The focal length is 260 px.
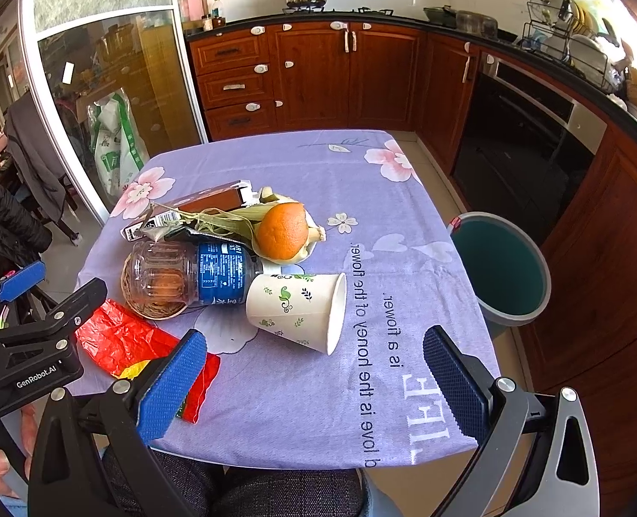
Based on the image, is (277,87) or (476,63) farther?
(277,87)

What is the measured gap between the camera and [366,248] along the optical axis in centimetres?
33.2

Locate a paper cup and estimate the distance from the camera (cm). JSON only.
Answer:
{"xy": [302, 311], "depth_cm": 21.6}

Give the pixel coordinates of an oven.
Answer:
[525,126]

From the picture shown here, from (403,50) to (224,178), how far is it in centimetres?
125.8

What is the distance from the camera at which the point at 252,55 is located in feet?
3.357

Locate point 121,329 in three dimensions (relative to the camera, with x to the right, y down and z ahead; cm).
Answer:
(-23.1, 8.4, 23.8)

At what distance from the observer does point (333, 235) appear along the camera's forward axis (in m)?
0.346

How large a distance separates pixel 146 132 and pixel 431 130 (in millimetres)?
1422

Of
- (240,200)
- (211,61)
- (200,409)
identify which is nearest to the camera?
(200,409)

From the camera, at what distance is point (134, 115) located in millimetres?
837

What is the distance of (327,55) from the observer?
1.050 meters

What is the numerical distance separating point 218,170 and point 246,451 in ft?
1.501

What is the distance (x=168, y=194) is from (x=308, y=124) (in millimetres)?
1185

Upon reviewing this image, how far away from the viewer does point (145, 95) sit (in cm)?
79.5

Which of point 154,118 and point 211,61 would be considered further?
point 211,61

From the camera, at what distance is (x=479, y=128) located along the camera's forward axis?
0.771 meters

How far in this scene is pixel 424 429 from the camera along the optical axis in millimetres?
193

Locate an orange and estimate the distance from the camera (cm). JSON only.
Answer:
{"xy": [285, 231], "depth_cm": 24.9}

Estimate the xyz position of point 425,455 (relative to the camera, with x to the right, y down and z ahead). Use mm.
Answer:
(97, 177, 174)
